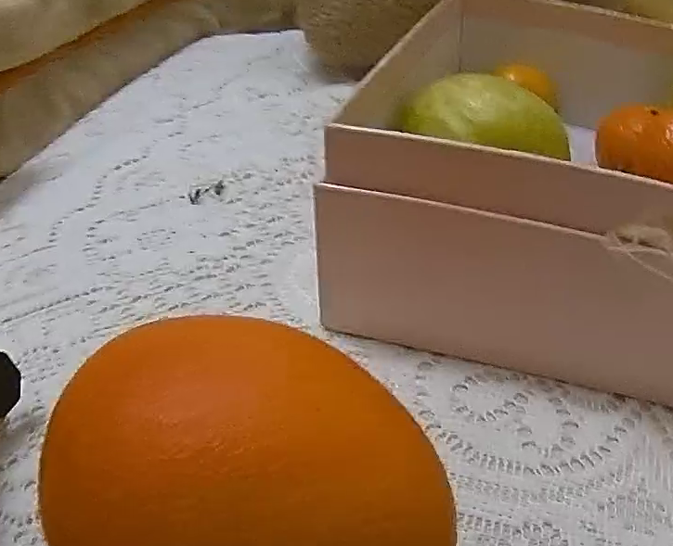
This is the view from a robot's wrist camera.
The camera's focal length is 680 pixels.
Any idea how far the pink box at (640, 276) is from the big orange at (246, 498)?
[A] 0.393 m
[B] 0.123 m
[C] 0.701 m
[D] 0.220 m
B

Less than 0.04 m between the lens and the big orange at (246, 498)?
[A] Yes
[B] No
B

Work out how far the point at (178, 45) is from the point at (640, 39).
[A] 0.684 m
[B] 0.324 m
B

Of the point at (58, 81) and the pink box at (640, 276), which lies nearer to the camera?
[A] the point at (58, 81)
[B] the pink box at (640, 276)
B

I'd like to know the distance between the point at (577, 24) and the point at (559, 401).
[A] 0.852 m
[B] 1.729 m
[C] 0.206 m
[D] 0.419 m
C

